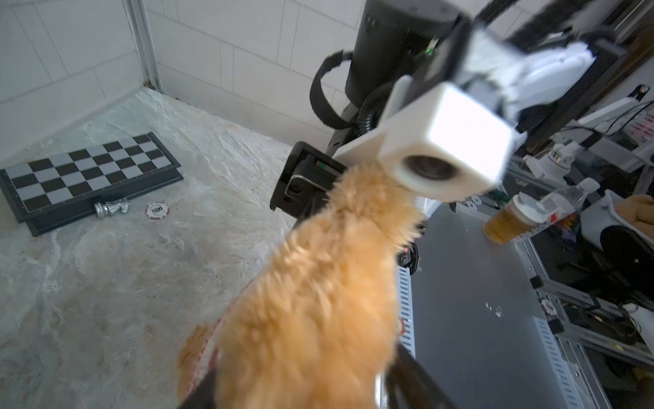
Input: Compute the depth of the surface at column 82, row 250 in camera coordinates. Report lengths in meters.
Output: 0.388
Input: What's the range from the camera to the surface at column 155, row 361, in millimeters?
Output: 330
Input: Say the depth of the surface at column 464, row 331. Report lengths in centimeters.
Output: 49.4
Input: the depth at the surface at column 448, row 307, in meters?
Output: 0.519
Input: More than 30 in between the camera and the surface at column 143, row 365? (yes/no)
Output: No
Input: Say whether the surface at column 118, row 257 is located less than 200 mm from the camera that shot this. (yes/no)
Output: No
